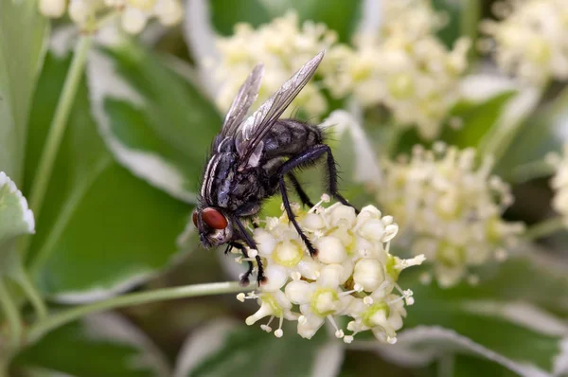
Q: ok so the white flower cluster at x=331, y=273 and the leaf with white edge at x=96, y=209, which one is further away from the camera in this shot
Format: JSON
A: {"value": "leaf with white edge"}
